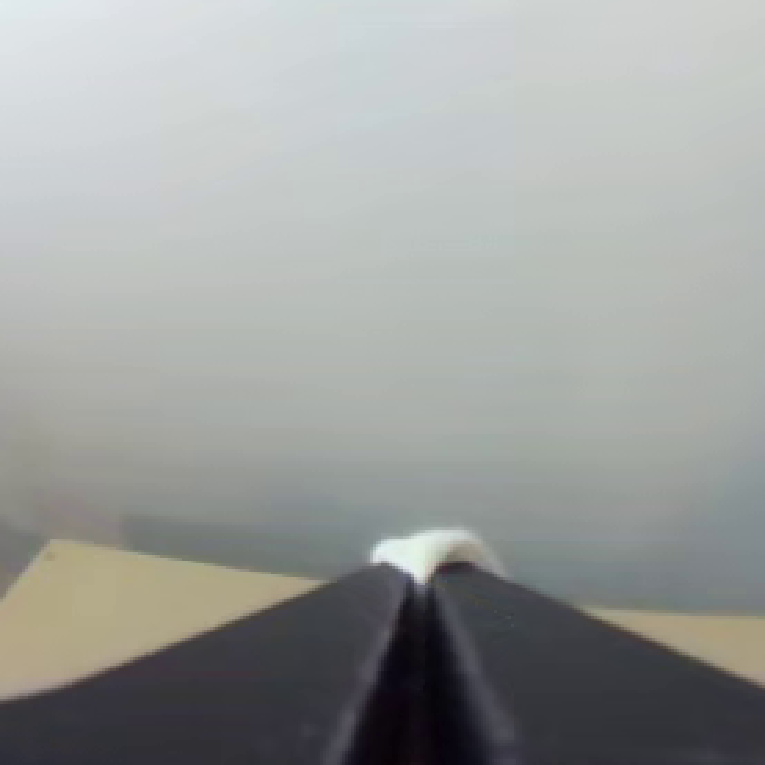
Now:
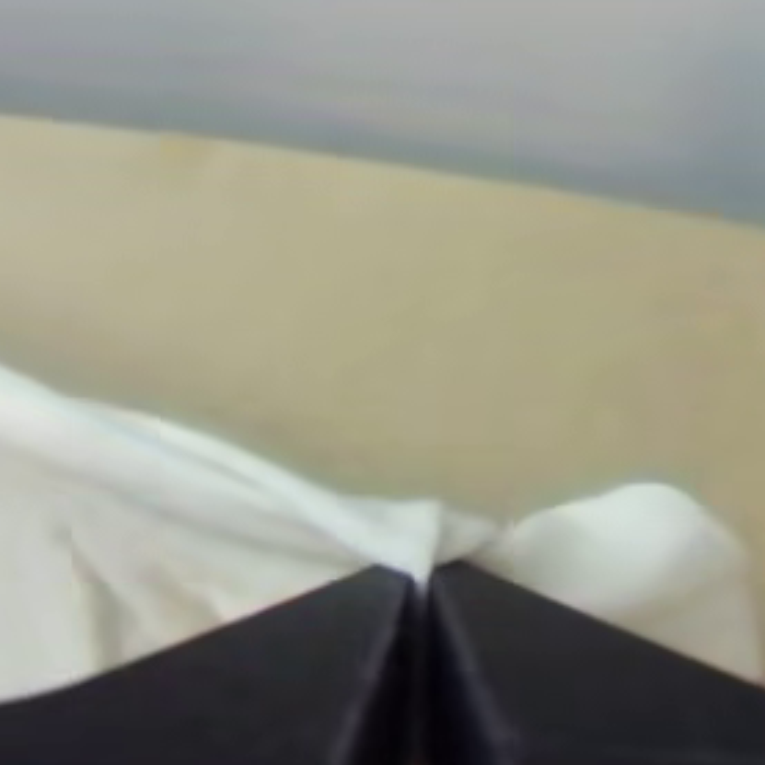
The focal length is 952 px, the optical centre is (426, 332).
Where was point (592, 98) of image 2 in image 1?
out of view
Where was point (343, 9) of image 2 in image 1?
[645, 485]
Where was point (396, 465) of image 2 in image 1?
out of view
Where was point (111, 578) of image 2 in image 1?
out of view
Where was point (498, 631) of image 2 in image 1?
on the gripper
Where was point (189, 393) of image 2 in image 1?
out of view
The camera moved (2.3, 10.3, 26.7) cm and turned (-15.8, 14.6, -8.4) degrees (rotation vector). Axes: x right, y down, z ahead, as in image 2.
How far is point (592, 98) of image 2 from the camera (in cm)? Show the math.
Match in image 1: out of view, so can't triangulate
Depth ≈ 50.0 cm
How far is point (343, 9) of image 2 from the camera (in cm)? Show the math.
Match in image 1: (645, 485)
Lens distortion: too large to triangulate
Depth ≈ 51.1 cm
